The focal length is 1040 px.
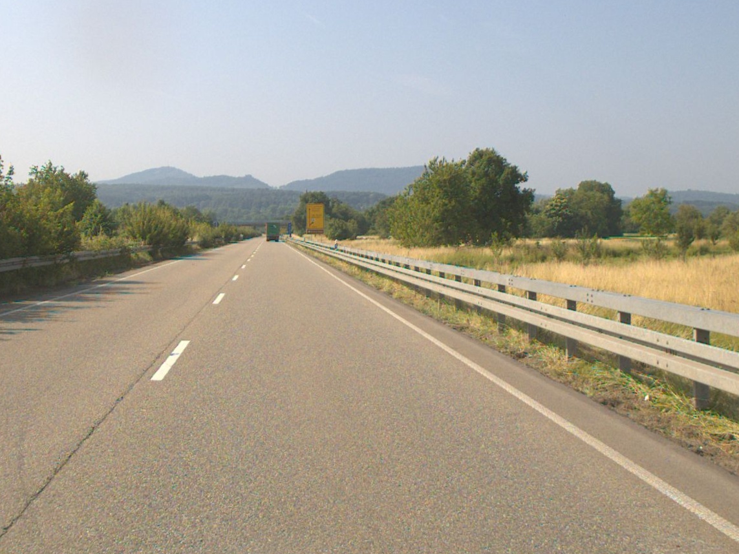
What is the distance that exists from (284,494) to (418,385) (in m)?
4.80

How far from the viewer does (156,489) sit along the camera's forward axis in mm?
6297

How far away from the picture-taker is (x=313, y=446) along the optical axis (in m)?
7.67

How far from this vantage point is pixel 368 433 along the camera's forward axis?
821 cm

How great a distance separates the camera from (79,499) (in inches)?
234

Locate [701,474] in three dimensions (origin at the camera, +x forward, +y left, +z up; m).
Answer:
(7.12, -2.18, -1.24)

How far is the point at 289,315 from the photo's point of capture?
1958cm

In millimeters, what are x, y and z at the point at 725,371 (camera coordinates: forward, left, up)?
(8399, -2769, -696)

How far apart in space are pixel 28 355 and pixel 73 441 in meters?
5.33

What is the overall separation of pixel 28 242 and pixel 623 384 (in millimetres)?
19870

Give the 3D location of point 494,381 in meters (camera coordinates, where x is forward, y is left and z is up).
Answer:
(11.32, -1.33, -1.06)

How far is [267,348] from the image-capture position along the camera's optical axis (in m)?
13.9

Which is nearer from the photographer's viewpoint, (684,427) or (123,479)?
(123,479)

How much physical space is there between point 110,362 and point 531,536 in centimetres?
761

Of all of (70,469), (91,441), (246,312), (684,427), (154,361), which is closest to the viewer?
(70,469)

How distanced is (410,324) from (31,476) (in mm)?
12211

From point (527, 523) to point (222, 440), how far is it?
2.89m

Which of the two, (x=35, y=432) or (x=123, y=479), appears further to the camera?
(x=35, y=432)

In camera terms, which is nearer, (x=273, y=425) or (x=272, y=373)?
(x=273, y=425)

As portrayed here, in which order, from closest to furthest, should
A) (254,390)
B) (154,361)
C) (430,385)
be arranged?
(254,390), (430,385), (154,361)

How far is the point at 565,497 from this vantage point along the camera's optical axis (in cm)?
642

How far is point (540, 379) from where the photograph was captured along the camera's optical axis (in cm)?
1158

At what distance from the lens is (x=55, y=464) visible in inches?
271
